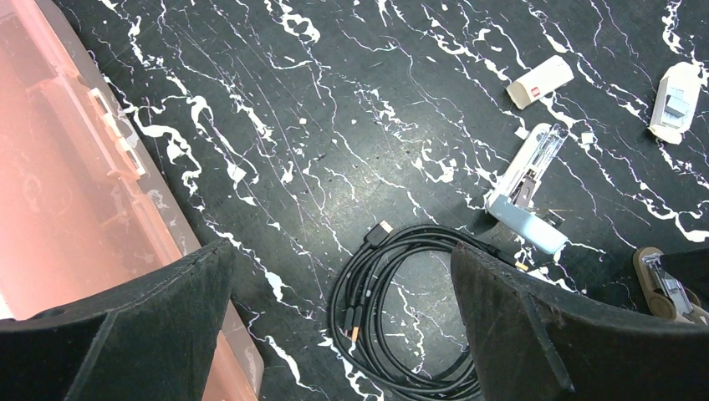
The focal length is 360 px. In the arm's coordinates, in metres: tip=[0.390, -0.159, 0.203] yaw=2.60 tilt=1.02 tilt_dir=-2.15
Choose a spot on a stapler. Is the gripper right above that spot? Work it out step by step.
Stapler: pixel (525, 180)
Where the gripper would land: (332, 251)
Error right in the image: about 0.174 m
Error up in the image: about 0.062 m
Image right, in the arm's axes = (cos(yaw), sin(yaw)) = (cos(2.60), sin(2.60)) = (-0.857, 0.516)
Image up, in the arm's axes = (-sin(yaw), cos(yaw)) = (-0.516, -0.857)
Move = error right * image right + error up * image up = 0.174 * (-0.857, 0.516) + 0.062 * (-0.516, -0.857) = (-0.181, 0.037) m
New position = tip + move = (0.390, -0.159) + (-0.181, 0.037) = (0.209, -0.122) m
Distance to move = sqrt((-0.181)^2 + 0.037^2) = 0.185 m
Lined up (within 0.02 m)? 0.185 >= 0.02, so no
